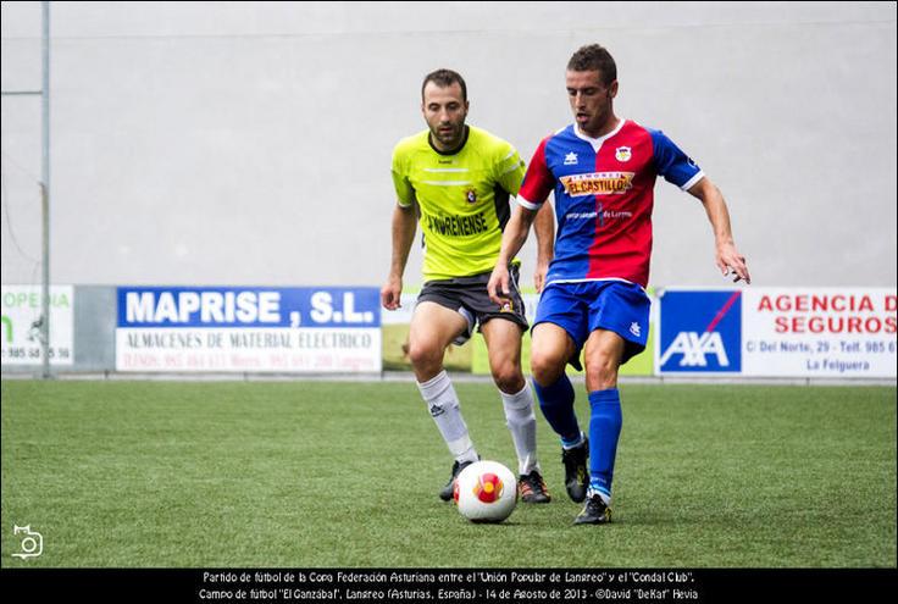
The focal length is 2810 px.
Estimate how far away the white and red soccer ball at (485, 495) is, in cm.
1205.5
